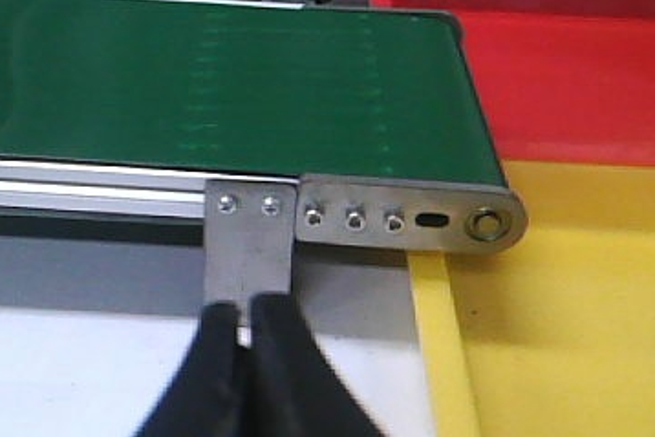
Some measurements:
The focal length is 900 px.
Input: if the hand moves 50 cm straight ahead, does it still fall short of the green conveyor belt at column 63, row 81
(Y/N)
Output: N
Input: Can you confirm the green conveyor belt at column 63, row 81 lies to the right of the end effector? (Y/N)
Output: N
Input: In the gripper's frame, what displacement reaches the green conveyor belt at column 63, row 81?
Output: 7.9 cm left, then 4.5 cm down, then 26.1 cm forward
